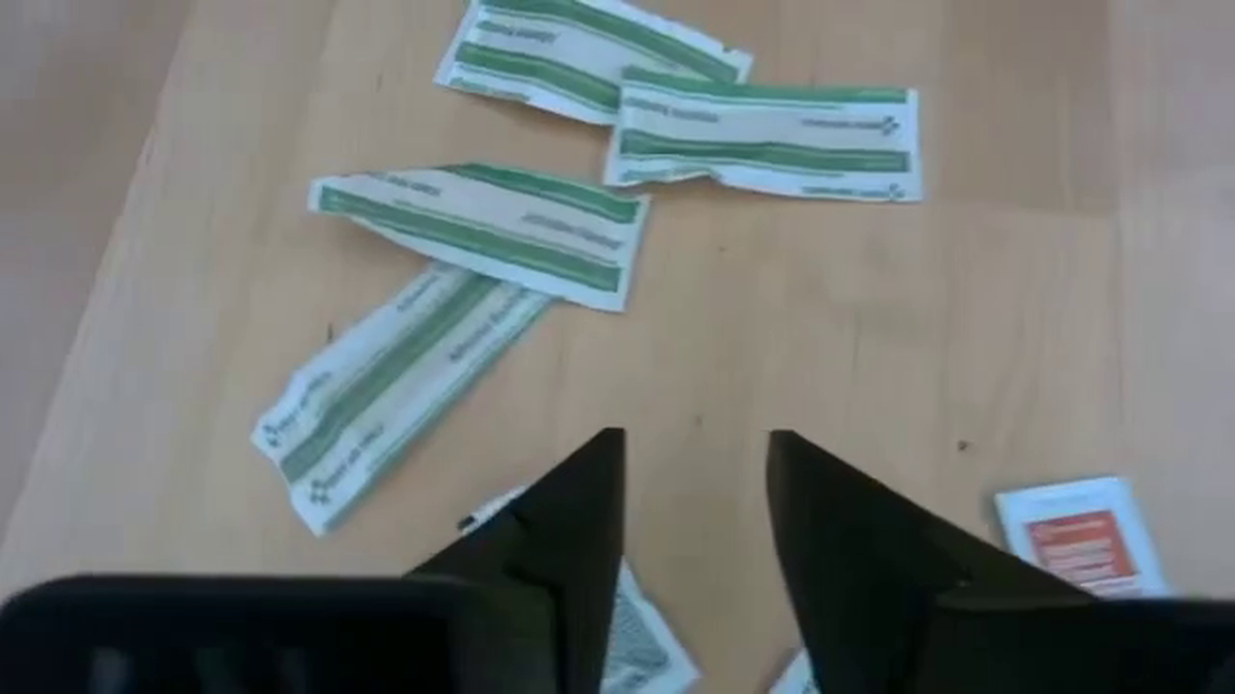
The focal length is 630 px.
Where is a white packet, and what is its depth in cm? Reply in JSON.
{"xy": [786, 141], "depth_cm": 17.5}
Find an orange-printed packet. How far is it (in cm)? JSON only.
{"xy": [1073, 527], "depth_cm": 14.7}
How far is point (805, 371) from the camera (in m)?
0.160
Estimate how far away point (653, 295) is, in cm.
16.7
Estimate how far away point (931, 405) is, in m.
0.156
